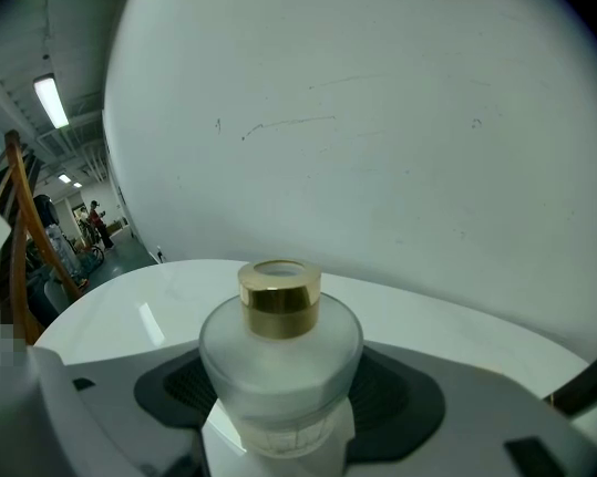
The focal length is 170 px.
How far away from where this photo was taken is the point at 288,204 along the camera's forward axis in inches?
8.97

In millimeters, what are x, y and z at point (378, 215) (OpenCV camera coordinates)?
(83, -25, 168)

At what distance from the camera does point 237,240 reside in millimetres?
344

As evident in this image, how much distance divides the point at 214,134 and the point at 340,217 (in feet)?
0.83

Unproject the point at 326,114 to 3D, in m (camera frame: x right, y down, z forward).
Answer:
(0.030, -0.127, 0.153)

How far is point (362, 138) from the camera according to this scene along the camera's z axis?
146 mm

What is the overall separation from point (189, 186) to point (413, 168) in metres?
0.45

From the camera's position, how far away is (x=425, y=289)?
0.542ft

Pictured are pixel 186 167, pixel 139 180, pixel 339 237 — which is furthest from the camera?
pixel 139 180

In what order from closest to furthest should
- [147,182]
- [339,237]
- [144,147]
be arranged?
[339,237]
[144,147]
[147,182]

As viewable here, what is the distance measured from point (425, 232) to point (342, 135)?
125 millimetres

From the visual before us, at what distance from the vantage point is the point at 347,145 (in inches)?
6.16

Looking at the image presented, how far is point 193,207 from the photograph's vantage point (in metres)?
0.41

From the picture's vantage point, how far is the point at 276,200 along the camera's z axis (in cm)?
23.7

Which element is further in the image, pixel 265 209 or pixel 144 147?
pixel 144 147

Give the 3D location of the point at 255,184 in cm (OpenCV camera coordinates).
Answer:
(-6.5, -8.4, 24.6)

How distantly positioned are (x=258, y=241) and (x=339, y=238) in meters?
0.16

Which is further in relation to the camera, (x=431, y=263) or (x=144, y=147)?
(x=144, y=147)

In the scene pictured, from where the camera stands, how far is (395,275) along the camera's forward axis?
181mm

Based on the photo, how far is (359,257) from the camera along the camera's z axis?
0.20 m

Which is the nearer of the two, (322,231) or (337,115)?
(337,115)

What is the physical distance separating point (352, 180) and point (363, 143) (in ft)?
0.13

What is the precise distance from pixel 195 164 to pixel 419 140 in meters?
0.39
